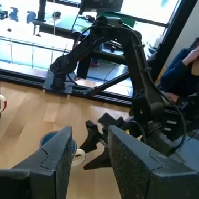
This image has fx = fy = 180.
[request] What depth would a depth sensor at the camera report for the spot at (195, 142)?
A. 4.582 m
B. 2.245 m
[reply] B.
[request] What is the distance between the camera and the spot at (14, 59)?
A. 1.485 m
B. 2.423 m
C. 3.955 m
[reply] B.
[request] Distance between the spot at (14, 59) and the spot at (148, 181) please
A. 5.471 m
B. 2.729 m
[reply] B.
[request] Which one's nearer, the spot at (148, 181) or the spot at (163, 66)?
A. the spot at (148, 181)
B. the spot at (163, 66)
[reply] A.
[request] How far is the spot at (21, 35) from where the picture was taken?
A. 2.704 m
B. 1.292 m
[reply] A.
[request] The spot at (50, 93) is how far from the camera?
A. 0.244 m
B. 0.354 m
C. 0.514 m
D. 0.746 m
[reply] D.
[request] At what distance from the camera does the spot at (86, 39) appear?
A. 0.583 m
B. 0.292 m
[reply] A.
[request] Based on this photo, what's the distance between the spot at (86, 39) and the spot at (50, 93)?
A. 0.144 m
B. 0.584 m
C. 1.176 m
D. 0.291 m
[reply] D.
